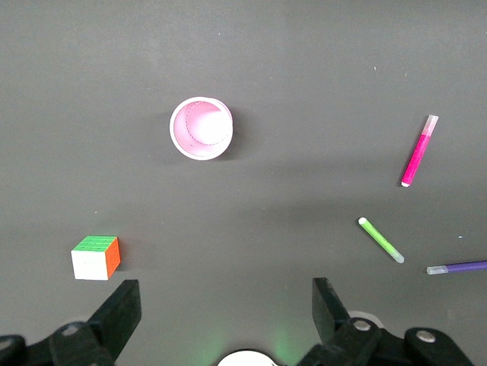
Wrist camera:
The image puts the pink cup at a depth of 20 in.
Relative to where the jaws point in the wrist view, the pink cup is 6 in up.
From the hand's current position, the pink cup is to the left.
